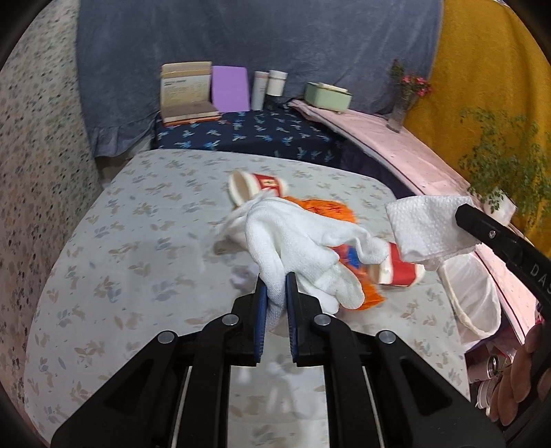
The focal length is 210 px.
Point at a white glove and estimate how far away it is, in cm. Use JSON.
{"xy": [293, 237], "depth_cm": 12.1}
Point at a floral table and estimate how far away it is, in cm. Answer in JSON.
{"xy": [137, 241], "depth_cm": 26.2}
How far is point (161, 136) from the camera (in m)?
0.56
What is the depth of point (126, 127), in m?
0.61
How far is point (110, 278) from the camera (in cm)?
21.0
